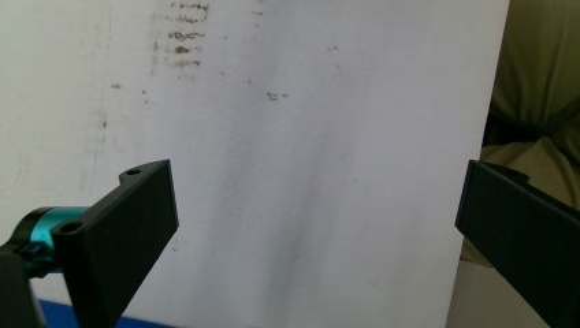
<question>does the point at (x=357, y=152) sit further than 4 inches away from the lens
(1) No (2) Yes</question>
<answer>2</answer>
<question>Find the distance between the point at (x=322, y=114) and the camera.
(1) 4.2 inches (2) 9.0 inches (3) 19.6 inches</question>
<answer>2</answer>
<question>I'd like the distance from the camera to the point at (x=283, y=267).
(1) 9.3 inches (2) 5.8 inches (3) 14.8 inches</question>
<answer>1</answer>
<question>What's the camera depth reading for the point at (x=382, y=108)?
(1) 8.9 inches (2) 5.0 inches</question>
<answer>1</answer>
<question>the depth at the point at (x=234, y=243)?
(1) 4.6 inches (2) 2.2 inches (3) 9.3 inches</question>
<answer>3</answer>
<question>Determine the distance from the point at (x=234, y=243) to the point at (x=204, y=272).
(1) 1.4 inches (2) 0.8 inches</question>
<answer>1</answer>
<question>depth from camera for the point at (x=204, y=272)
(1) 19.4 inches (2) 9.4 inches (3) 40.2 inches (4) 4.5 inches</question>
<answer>2</answer>
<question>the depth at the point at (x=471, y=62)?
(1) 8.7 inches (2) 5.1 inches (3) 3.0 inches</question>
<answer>1</answer>
